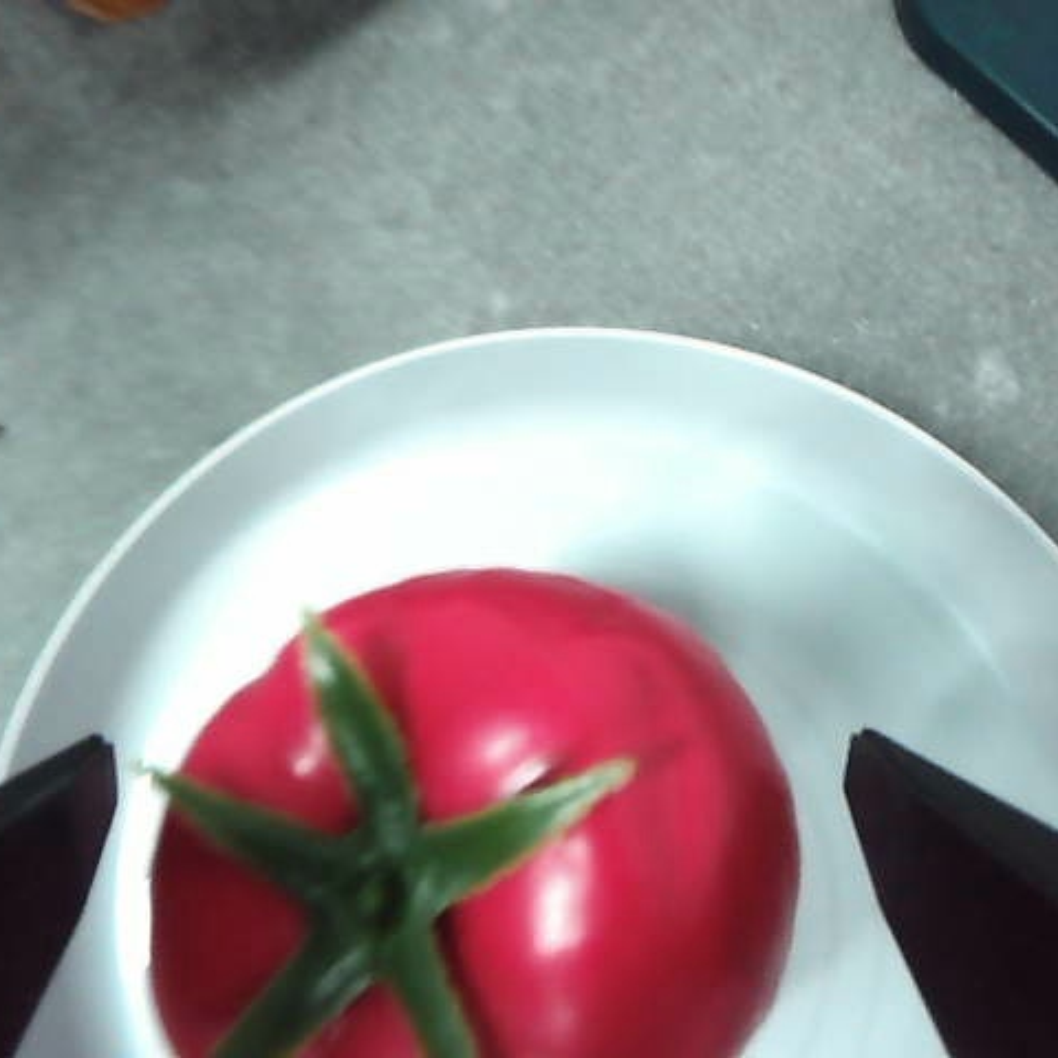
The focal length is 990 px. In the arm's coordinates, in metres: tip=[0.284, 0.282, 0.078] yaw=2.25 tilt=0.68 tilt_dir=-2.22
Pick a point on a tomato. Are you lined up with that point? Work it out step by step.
Tomato: at (635, 931)
Going straight down, the gripper lands at: (488, 765)
Offset right in the image ≈ 0.017 m
Offset up in the image ≈ -0.017 m
Image right, in the arm's axes = (cos(yaw), sin(yaw)) = (cos(2.25), sin(2.25)) = (-0.628, 0.778)
Image up, in the arm's axes = (-sin(yaw), cos(yaw)) = (-0.778, -0.628)
Move = offset right * image right + offset up * image up = 0.017 * (-0.628, 0.778) + (-0.017) * (-0.778, -0.628) = (0.003, 0.024) m
Goal = tip + move = (0.284, 0.282) + (0.003, 0.024) = (0.287, 0.306) m
Length of the move = sqrt(0.003^2 + 0.024^2) = 0.024 m
Lined up (within 0.02 m)? 0.024 >= 0.02, so no
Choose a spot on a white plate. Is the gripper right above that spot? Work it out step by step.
White plate: at (867, 583)
Going straight down, the gripper lands at: (488, 765)
Offset right in the image ≈ 0.055 m
Offset up in the image ≈ 0.031 m
Image right, in the arm's axes = (cos(yaw), sin(yaw)) = (cos(2.25), sin(2.25)) = (-0.628, 0.778)
Image up, in the arm's axes = (-sin(yaw), cos(yaw)) = (-0.778, -0.628)
Move = offset right * image right + offset up * image up = 0.055 * (-0.628, 0.778) + 0.031 * (-0.778, -0.628) = (-0.059, 0.023) m
Goal = tip + move = (0.284, 0.282) + (-0.059, 0.023) = (0.225, 0.305) m
Length of the move = sqrt((-0.059)^2 + 0.023^2) = 0.063 m
Lined up (within 0.02 m)? 0.063 >= 0.02, so no
